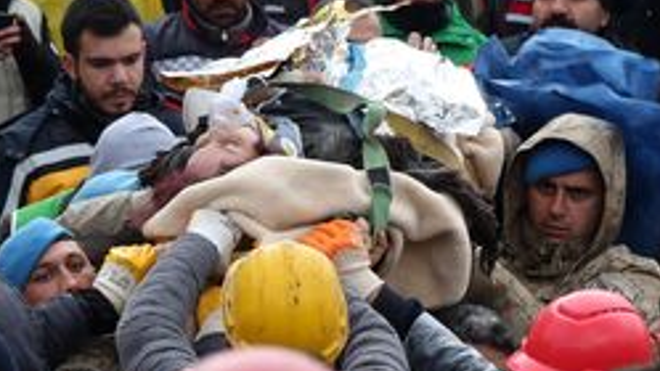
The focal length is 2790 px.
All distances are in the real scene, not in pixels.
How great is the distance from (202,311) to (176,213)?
419 mm

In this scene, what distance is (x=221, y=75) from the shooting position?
292 inches

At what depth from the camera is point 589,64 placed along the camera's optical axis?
7.87 meters

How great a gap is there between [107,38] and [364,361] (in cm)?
299

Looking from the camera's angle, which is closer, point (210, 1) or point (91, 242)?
point (91, 242)

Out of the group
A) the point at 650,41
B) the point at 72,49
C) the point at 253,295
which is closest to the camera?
the point at 253,295

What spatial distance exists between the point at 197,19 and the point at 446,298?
106 inches

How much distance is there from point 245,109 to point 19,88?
376cm

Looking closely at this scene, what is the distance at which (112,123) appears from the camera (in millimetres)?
8064

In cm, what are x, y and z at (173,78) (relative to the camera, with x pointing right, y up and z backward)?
(-42, 29, -758)

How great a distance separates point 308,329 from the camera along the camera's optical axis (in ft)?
18.2

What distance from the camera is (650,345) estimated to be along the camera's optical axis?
553cm

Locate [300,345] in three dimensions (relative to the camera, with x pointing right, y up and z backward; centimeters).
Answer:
(-6, -32, -555)

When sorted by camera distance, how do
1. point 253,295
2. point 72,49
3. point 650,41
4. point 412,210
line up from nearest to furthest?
point 253,295, point 412,210, point 72,49, point 650,41

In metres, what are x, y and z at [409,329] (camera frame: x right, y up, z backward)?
(0.17, -0.32, -6.13)

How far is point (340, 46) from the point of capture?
7284 mm

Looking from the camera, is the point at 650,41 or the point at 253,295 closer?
the point at 253,295

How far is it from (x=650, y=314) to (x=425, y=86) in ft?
2.69

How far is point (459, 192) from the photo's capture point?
6789mm

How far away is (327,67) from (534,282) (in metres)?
0.80

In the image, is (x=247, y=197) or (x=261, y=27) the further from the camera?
(x=261, y=27)

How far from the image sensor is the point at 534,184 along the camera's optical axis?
7.38 metres

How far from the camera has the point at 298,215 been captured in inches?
249
